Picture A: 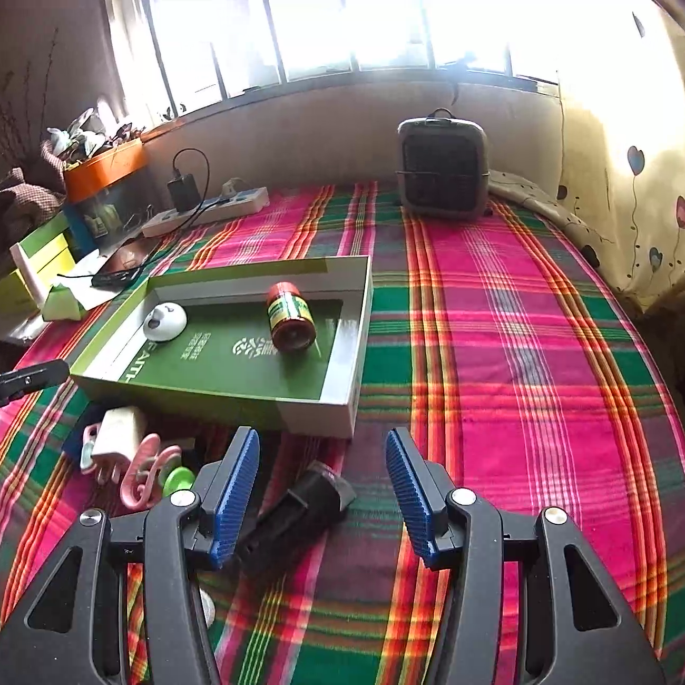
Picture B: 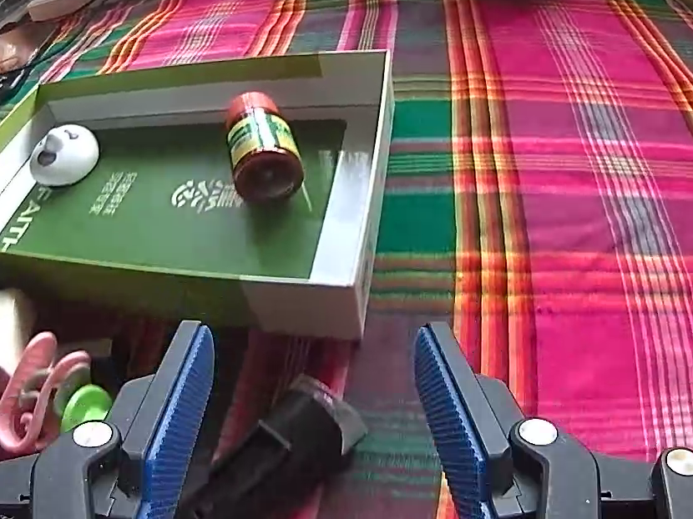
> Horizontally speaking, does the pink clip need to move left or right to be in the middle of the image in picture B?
right
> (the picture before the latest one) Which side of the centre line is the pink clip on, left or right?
left
